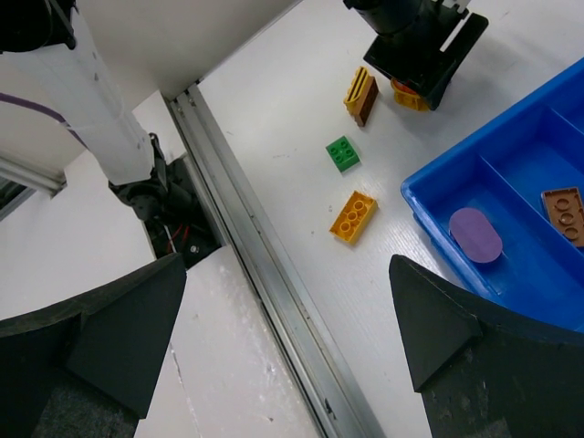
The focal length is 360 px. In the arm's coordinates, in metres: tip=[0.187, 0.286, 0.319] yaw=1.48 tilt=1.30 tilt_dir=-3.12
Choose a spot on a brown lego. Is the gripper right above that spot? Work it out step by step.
Brown lego: at (562, 203)
Where the gripper would land: (398, 331)
Gap right in the image: about 0.185 m
Gap up in the image: about 0.119 m
Image right, in the arm's axes = (cos(yaw), sin(yaw)) = (cos(1.48), sin(1.48)) = (0.091, 0.996)
Image up, in the arm's axes = (-sin(yaw), cos(yaw)) = (-0.996, 0.091)
Move = gap right * image right + gap up * image up = 0.185 * (0.091, 0.996) + 0.119 * (-0.996, 0.091) = (-0.102, 0.195) m
Target = tip + move = (0.187, 0.286) + (-0.102, 0.195) = (0.085, 0.481) m
Distance to move = sqrt((-0.102)^2 + 0.195^2) = 0.220 m
Lined up (within 0.02 m)? 0.220 >= 0.02, so no
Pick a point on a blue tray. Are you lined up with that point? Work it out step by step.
Blue tray: at (526, 154)
Where the gripper would land: (398, 331)
Gap right in the image: about 0.167 m
Gap up in the image: about 0.187 m
Image right, in the arm's axes = (cos(yaw), sin(yaw)) = (cos(1.48), sin(1.48)) = (0.091, 0.996)
Image up, in the arm's axes = (-sin(yaw), cos(yaw)) = (-0.996, 0.091)
Move = gap right * image right + gap up * image up = 0.167 * (0.091, 0.996) + 0.187 * (-0.996, 0.091) = (-0.171, 0.183) m
Target = tip + move = (0.187, 0.286) + (-0.171, 0.183) = (0.016, 0.469) m
Distance to move = sqrt((-0.171)^2 + 0.183^2) = 0.250 m
Lined up (within 0.02 m)? 0.250 >= 0.02, so no
